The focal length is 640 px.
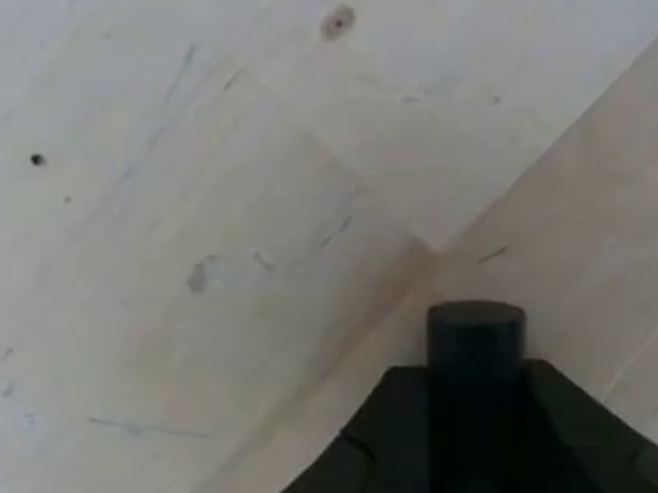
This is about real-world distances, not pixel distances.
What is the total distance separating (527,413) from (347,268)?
36 mm

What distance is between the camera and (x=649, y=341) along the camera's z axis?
98mm

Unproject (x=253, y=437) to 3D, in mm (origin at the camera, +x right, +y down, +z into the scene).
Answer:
(-12, 32, 108)

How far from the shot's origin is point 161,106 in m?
0.10

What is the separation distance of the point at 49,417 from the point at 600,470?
89 mm

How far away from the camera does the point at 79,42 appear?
10.2 centimetres

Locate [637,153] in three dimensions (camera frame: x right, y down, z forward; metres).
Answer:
(0.048, -0.015, 0.094)

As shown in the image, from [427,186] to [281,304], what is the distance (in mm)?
30

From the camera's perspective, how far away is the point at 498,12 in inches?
3.69

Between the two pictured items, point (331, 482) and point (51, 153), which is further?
point (51, 153)

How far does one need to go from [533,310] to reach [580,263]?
0.035ft

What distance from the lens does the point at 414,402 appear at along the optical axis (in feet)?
0.28

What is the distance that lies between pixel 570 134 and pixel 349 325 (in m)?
0.05

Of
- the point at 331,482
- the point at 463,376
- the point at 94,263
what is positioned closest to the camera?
the point at 331,482

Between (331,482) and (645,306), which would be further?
(645,306)

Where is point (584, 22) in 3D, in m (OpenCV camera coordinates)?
(0.039, -0.034, 0.092)

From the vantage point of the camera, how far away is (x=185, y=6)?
0.10 m

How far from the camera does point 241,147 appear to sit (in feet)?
0.33

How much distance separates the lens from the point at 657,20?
3.58 inches

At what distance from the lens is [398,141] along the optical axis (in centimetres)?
9.8

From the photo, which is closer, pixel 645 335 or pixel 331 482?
pixel 331 482

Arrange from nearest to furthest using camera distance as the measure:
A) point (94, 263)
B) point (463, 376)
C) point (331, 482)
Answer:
point (331, 482), point (463, 376), point (94, 263)

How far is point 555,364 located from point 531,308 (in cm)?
1.1
